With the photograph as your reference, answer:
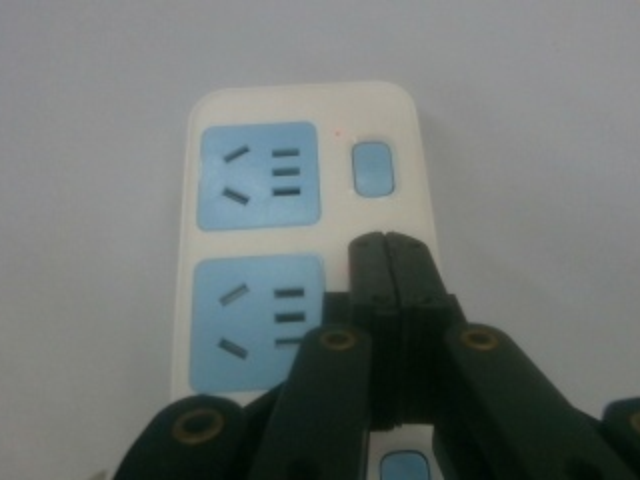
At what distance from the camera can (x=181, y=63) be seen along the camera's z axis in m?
0.178

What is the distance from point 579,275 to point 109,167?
0.170m

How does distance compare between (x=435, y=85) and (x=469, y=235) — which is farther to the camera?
(x=435, y=85)

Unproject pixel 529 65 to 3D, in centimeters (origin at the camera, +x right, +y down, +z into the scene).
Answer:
(8.6, -7.2, 17.2)

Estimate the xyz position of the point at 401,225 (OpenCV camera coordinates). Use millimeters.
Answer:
(23, -4, 120)

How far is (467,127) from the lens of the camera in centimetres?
16.3

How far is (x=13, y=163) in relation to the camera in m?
0.165

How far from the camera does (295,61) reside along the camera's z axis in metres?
0.176

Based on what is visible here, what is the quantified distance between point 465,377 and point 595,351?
99 mm

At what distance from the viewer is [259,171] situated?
0.417 feet

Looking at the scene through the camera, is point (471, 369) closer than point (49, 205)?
Yes

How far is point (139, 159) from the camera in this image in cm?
16.3

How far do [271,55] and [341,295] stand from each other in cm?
12.6

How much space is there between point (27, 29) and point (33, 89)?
0.106ft

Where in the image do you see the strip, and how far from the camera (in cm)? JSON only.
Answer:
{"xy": [303, 201], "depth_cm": 12.3}

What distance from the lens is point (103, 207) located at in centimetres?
15.7

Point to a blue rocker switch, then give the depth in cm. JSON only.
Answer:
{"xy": [373, 169], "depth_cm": 12.7}

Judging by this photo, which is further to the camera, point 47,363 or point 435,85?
point 435,85

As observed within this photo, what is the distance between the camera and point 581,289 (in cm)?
14.0
